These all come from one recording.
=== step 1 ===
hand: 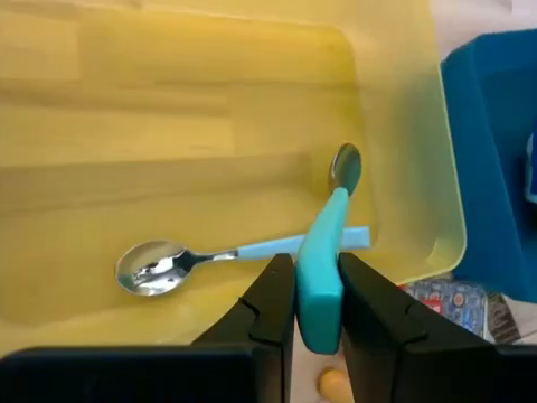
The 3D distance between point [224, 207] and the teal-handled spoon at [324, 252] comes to 135 millimeters.
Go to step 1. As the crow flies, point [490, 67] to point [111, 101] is 317 millimeters.
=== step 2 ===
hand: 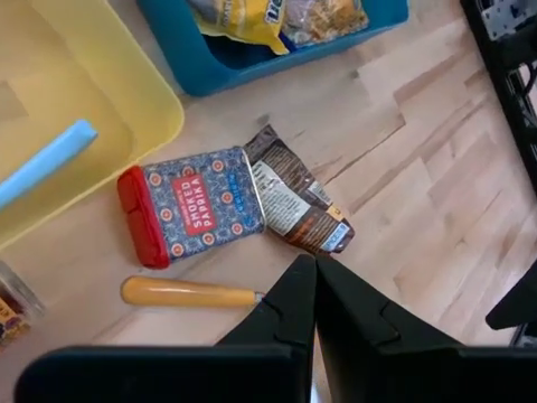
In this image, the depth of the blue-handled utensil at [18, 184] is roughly 213 millimeters.
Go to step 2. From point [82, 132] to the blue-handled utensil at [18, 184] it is 46 millimeters.
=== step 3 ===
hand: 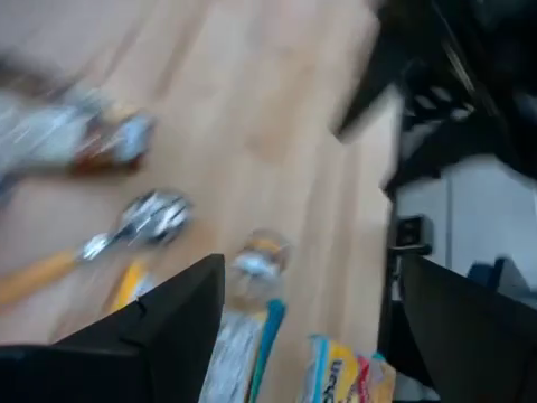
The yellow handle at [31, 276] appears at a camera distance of 221 millimeters.
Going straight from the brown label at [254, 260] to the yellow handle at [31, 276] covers 148 millimeters.
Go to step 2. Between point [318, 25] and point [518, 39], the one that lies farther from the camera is point [518, 39].
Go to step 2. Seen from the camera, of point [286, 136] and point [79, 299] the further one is point [286, 136].
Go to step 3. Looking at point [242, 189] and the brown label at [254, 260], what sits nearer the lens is the brown label at [254, 260].
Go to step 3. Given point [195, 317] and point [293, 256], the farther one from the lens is point [293, 256].
